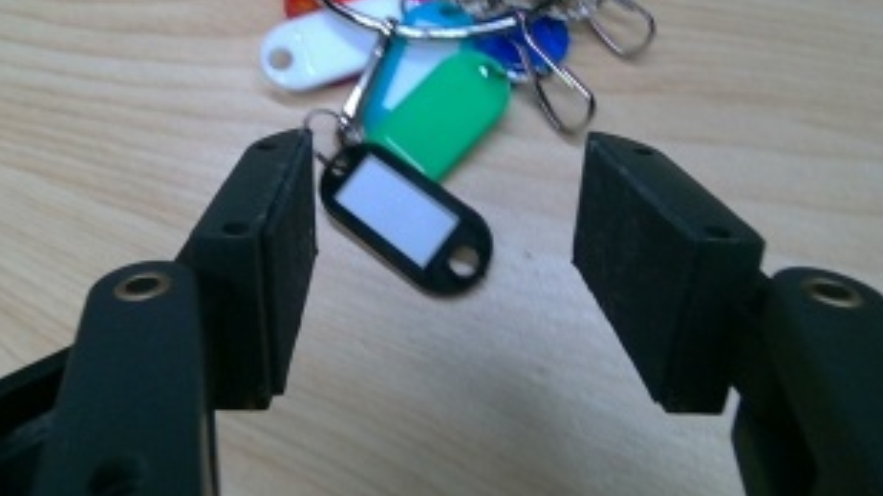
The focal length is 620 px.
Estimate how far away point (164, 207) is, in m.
0.16
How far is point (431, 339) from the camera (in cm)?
13.8
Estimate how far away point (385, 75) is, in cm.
16.8
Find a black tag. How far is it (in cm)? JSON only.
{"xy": [422, 230], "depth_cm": 14.6}
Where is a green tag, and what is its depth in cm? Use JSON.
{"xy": [451, 107], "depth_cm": 16.1}
